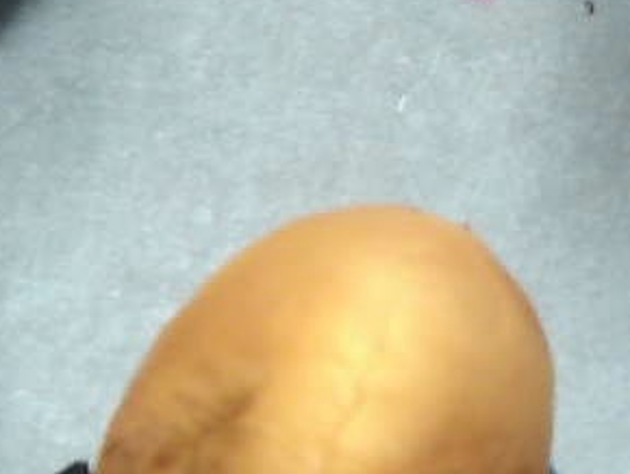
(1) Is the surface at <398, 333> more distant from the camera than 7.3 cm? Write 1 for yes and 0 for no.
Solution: 1
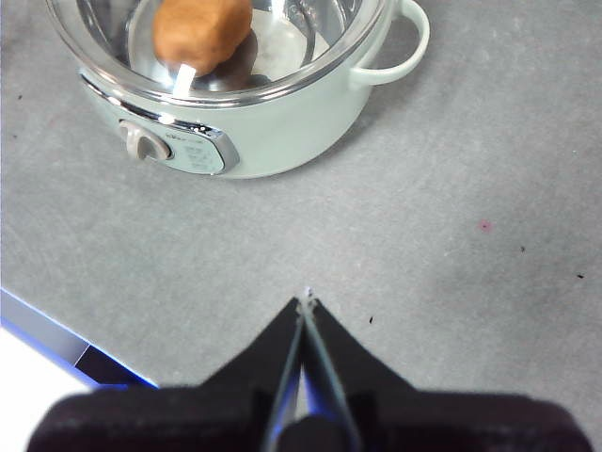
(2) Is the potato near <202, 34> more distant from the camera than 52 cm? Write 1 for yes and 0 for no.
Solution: 0
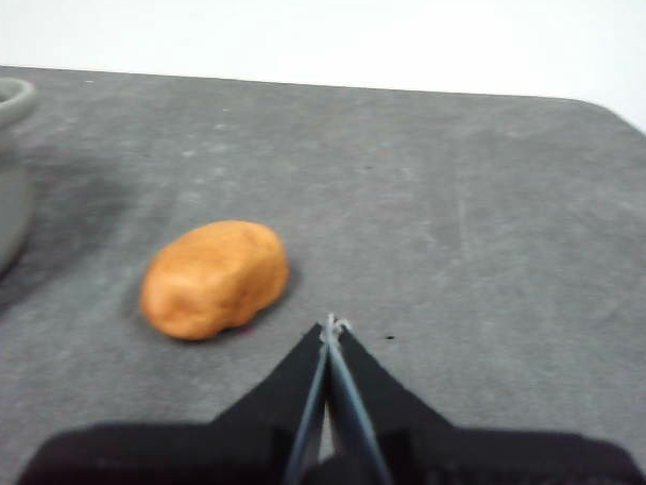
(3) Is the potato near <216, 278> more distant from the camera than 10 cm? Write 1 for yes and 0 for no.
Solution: 1
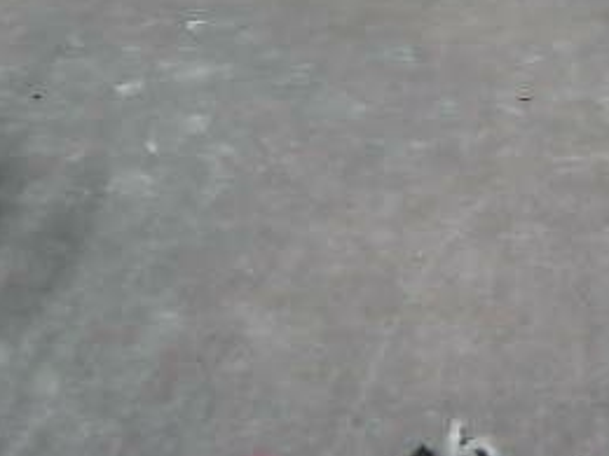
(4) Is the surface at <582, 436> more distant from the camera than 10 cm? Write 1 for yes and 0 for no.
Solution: 1
